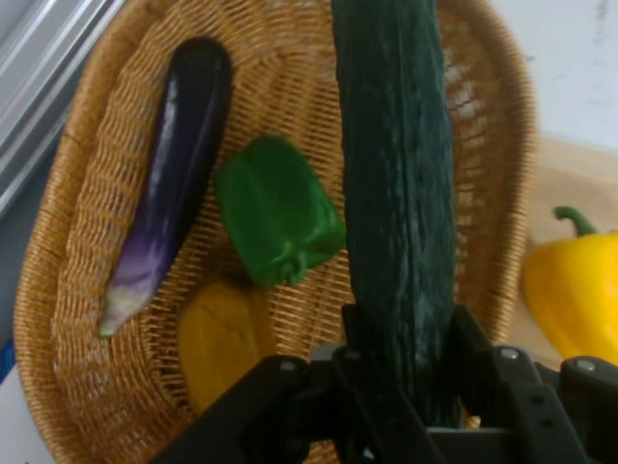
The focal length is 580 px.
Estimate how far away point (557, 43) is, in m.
0.40
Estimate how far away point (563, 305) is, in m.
0.32
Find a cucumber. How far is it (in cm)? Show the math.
Position in the image: (396, 192)
Edges: (345, 216), (453, 209)
Size in pixels = √((453 − 345)² + (216 − 209)²) = 108 px
Physical size ≈ 2.9 cm
Distance = focal length × physical size / size in pixels = 580 × 2.9 / 108 = 15.6 cm
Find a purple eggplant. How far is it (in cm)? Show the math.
Position in the image: (169, 173)
Edges: (137, 313), (213, 39)
Size in pixels = √((213 − 137)² + (313 − 39)²) = 284 px
Physical size ≈ 18.5 cm
Distance = focal length × physical size / size in pixels = 580 × 18.5 / 284 = 37.8 cm
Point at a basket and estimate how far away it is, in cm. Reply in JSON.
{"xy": [78, 290], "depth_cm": 35.9}
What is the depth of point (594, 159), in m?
0.38
